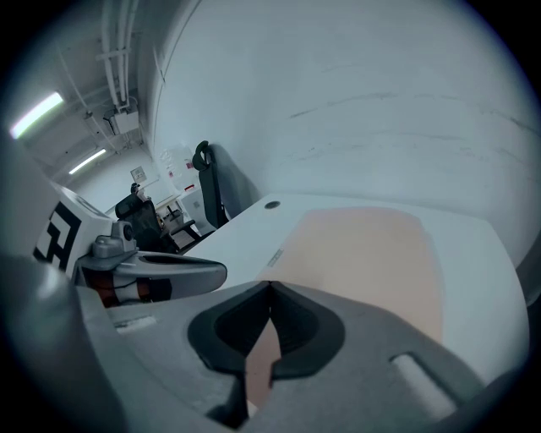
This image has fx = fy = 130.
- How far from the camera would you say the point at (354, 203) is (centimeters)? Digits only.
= 37.8
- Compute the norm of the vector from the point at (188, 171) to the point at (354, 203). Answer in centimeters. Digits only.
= 138.6
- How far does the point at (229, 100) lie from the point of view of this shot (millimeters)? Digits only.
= 490
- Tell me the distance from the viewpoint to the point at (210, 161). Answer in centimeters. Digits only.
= 82.8
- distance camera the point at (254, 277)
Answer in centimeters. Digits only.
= 26.3
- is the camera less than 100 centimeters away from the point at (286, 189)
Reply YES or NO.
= YES
